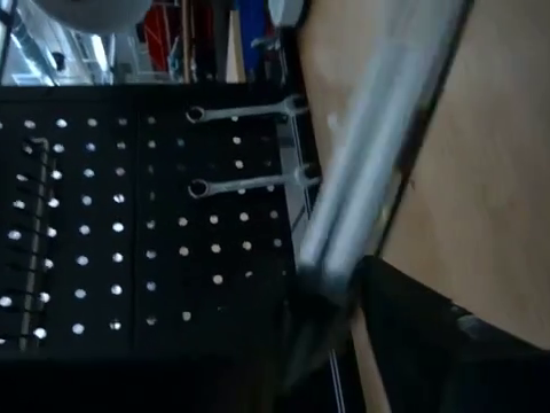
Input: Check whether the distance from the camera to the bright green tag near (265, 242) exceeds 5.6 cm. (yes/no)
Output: I don't see the bright green tag anywhere in the frame.
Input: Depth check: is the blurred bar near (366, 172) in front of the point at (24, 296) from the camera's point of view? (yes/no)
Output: yes
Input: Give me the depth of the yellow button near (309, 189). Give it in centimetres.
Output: I don't see any yellow button in this image.
